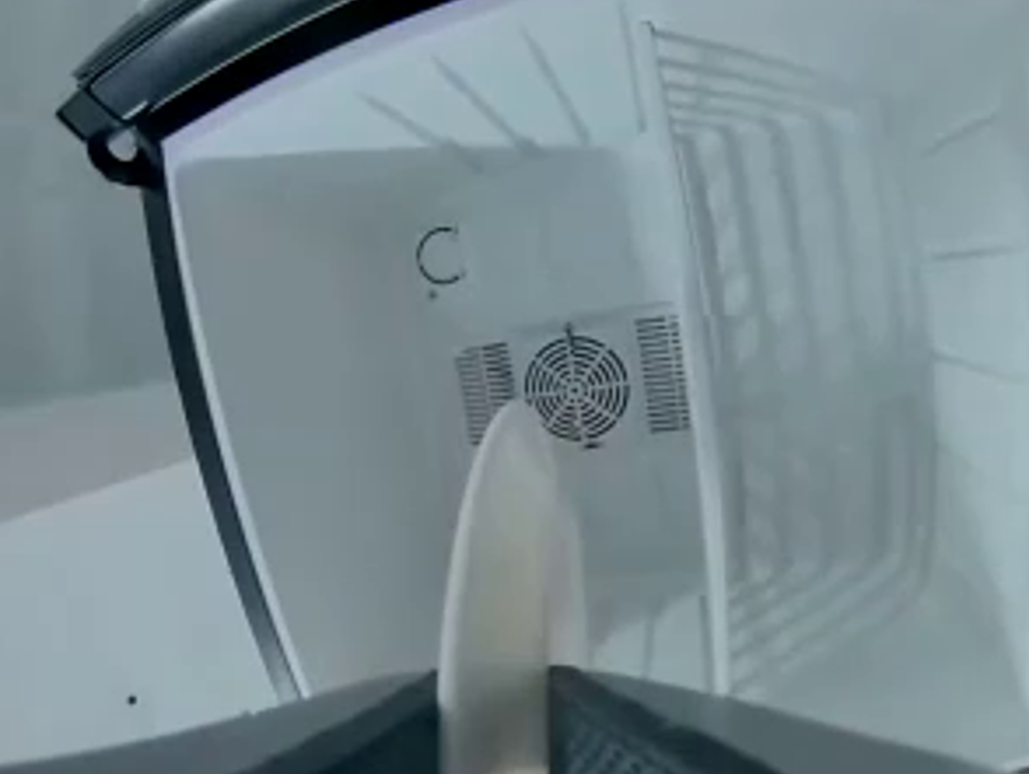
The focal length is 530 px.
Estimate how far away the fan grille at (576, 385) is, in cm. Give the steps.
True size: about 8.0 cm
Opposite edges: (539, 349), (614, 423)
Size in the image = sqrt((614 - 539)^2 + (423 - 349)^2) = 105 px
Distance from the camera = focal length * true size / size in the image = 530 * 8.0 / 105 = 40.4 cm
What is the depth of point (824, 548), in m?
0.374
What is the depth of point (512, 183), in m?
0.373
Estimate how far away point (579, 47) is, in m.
0.207
